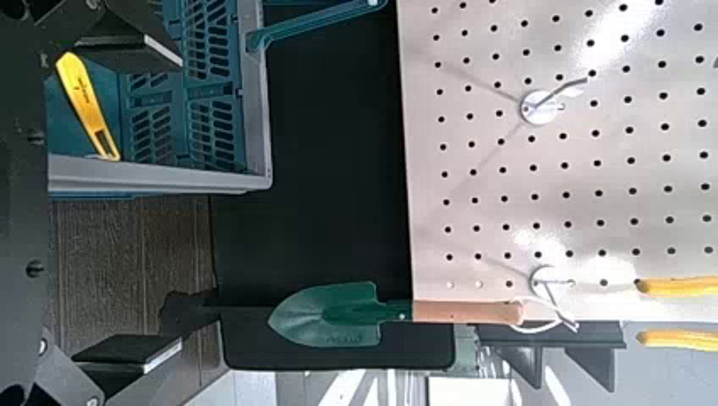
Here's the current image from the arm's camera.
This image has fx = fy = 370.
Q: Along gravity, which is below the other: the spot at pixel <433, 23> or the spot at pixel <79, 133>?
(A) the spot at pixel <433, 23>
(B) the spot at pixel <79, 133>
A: A
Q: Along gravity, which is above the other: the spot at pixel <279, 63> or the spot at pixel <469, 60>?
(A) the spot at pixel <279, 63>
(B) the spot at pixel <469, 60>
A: B
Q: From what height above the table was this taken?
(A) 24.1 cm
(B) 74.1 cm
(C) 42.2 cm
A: C
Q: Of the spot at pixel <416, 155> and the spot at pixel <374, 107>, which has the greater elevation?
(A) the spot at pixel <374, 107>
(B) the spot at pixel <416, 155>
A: B
